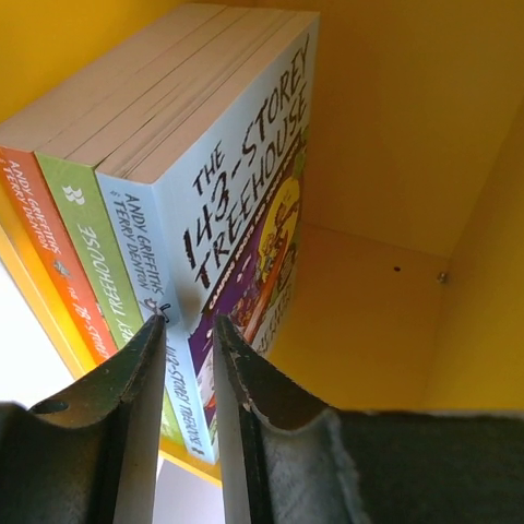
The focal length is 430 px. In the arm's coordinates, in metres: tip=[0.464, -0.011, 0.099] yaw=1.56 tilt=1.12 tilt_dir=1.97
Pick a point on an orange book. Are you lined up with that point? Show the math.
Orange book: pixel (16, 168)
Spot straight below the gripper: (122, 302)
Gap right in the image ~ -0.017 m
Gap up in the image ~ 0.052 m
Image right, in the arm's axes = (cos(yaw), sin(yaw)) = (cos(1.56), sin(1.56)) = (0.011, 1.000)
Image up, in the arm's axes = (-sin(yaw), cos(yaw)) = (-1.000, 0.011)
Move = gap right * image right + gap up * image up = -0.017 * (0.011, 1.000) + 0.052 * (-1.000, 0.011) = (-0.052, -0.016) m
Target = tip + move = (0.464, -0.011) + (-0.052, -0.016) = (0.412, -0.027) m
Distance to move = sqrt((-0.052)**2 + (-0.016)**2) = 0.054 m
Lined up (within 0.02 m)? 0.054 >= 0.02, so no
